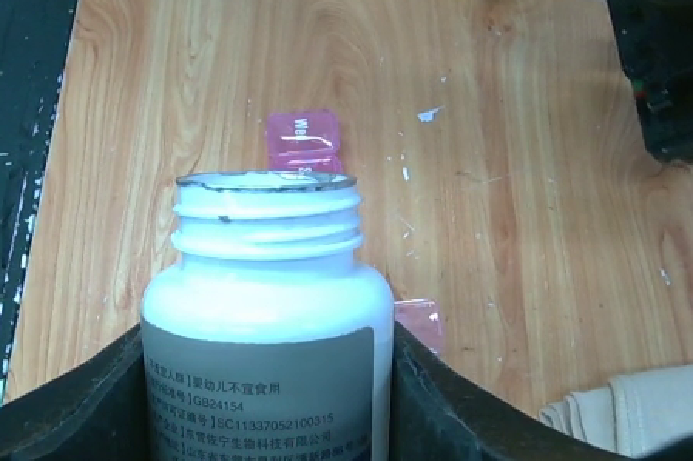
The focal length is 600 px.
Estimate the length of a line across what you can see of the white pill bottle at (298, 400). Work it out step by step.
Physical size ≈ 4.4 cm
Opposite edges: (148, 400), (388, 400)
Size in the image = 388 − 148 = 240 px
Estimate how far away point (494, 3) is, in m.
0.388
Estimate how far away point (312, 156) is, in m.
0.327
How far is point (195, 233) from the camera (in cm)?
10.5
